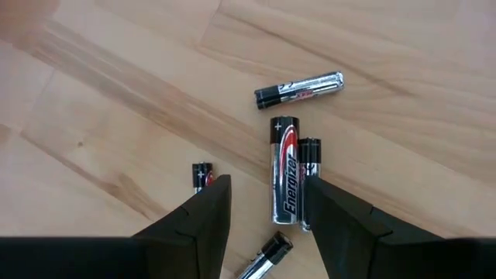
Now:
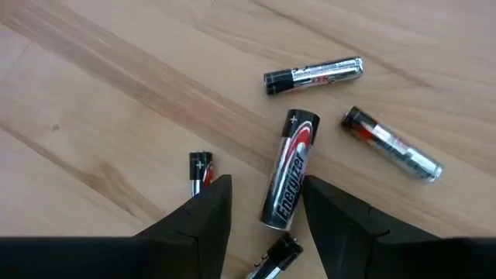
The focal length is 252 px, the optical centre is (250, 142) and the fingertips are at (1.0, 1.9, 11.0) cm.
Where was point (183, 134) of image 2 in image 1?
[186, 146]
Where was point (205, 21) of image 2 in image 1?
[203, 43]
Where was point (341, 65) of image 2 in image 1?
[323, 80]
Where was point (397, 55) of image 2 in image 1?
[379, 66]
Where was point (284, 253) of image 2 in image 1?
[276, 250]
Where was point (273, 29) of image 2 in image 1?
[263, 48]
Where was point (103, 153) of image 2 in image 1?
[120, 165]
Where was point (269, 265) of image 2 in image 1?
[263, 260]
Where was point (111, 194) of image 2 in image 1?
[128, 200]
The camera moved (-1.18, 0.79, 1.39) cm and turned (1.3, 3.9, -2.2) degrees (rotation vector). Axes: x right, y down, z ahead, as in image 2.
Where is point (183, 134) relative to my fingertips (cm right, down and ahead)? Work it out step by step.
In image 1: (186, 146)
Lens distortion: small
With the camera's turn undone = (186, 146) rotated by (-1.3, -3.9, 2.2) degrees = (167, 149)
Parallax in x = 167 - 183 = -16 px
Pixels from centre = 167 - 250 = -83 px
Depth = (focal length * move right - pixels from centre * move ahead) / parallax = (252 * (-1.18) - (-83) * 1.39) / (-16) = (-297.36 - (-115.37)) / (-16) = -181.99 / (-16) = 11.4 cm
Right of the camera = (x - centre x) * depth / focal length = (183 - 250) * 11.4 / 252 = -3.0 cm
Down from the camera = (y - centre y) * depth / focal length = (134 - 142) * 11.4 / 252 = -0.4 cm
From the fingertips = (right, down, depth) - fingertips = (-3.0, -0.4, 11.4) - (1.0, 1.9, 11.0) = (-4.0, -2.3, 0.4) cm
Between the fingers? no
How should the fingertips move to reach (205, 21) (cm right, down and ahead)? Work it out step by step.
In image 1: (203, 43)
Lens distortion: small
With the camera's turn undone = (203, 43) rotated by (-1.3, -3.9, 2.2) degrees = (189, 46)
Parallax in y = 46 - 21 = 25 px
Pixels from centre = 46 - 142 = -96 px
Depth = (focal length * move down - pixels from centre * move ahead) / parallax = (252 * 0.79 - (-96) * 1.39) / 25 = (199.08 - (-133.44)) / 25 = 332.52 / 25 = 13.3 cm
Right of the camera = (x - centre x) * depth / focal length = (205 - 250) * 13.3 / 252 = -2.4 cm
Down from the camera = (y - centre y) * depth / focal length = (21 - 142) * 13.3 / 252 = -6.4 cm
From the fingertips = (right, down, depth) - fingertips = (-2.4, -6.4, 13.3) - (1.0, 1.9, 11.0) = (-3.4, -8.3, 2.3) cm
Between the fingers? no
